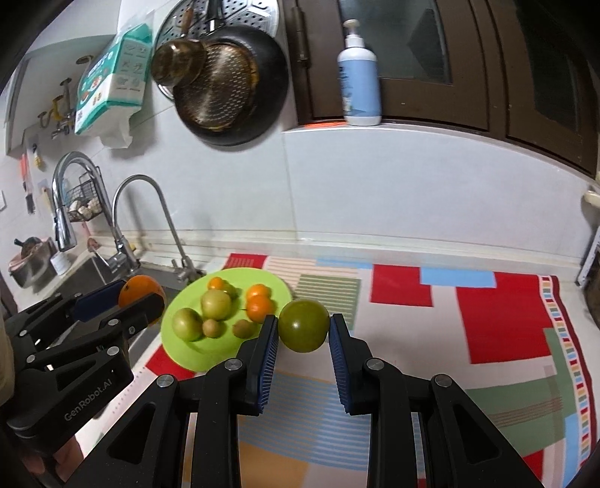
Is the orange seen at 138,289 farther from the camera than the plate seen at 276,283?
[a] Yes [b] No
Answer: [b] No
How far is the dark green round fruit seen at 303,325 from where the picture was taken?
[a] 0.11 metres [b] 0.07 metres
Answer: [a] 0.11 metres
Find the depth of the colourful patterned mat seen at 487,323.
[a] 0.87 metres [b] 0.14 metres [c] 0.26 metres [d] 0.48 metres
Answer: [c] 0.26 metres
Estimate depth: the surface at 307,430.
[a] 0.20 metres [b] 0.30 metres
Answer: [a] 0.20 metres
